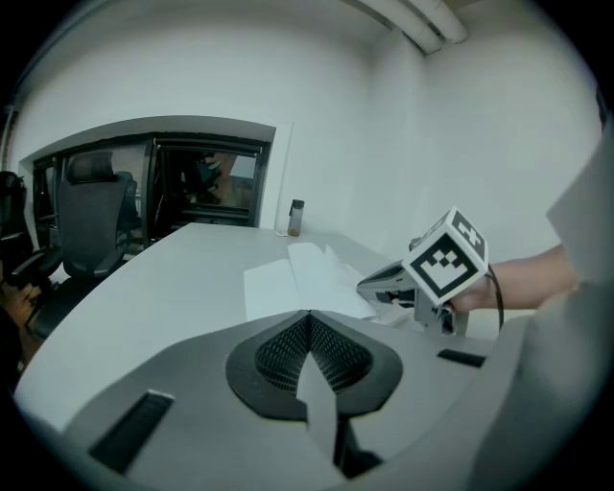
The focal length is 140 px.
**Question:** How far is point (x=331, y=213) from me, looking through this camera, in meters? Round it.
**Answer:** Approx. 1.00 m.

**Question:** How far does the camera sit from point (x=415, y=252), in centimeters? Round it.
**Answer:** Approx. 13 cm.

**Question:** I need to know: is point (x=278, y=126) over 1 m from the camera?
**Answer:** No.

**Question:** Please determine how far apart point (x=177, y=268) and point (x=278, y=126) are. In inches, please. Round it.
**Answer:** Approx. 34 in.

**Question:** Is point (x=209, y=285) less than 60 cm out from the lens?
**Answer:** Yes.

